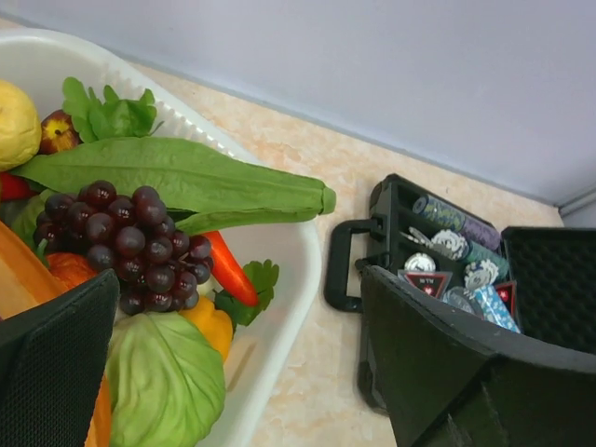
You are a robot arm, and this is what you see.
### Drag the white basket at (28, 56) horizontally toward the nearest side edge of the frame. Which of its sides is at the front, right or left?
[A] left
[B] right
A

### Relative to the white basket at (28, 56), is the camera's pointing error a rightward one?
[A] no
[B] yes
B

